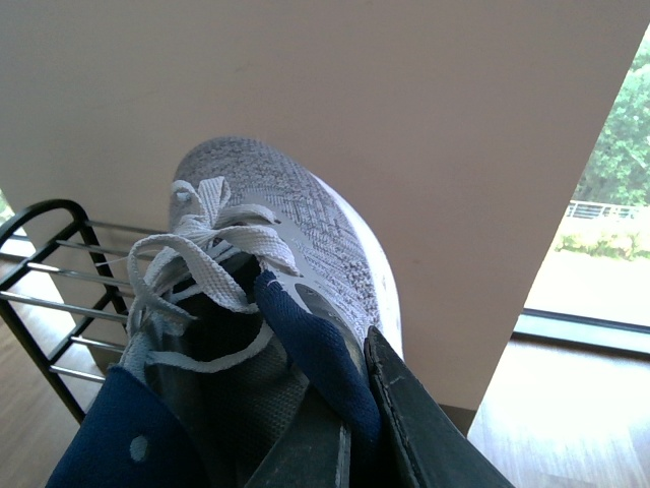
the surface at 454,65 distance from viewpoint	0.372 m
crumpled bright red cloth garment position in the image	not in the image
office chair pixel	no office chair in view
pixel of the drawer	not visible
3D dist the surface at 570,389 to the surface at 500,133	0.953 m
